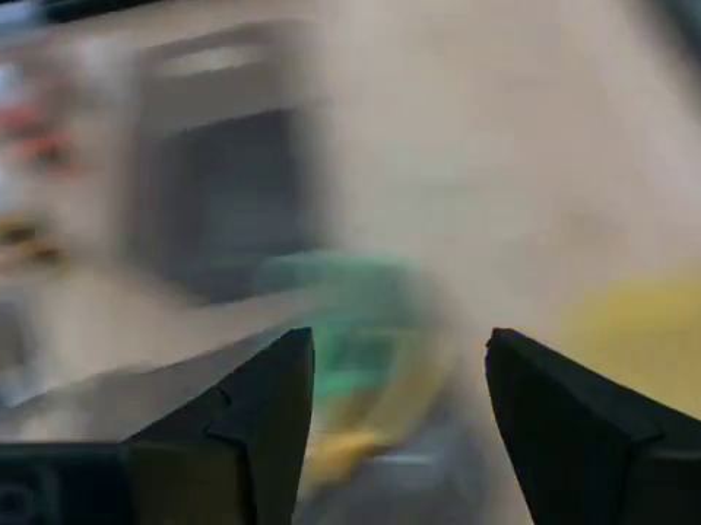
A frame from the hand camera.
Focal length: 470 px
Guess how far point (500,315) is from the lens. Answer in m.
Approx. 0.322 m.

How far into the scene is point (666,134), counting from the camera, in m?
Approx. 0.369 m.

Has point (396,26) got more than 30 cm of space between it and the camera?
Yes.

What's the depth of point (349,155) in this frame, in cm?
Approx. 40.9 cm.

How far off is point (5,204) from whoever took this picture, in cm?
Approx. 44.1 cm.

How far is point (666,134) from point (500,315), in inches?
Approx. 8.1 in.

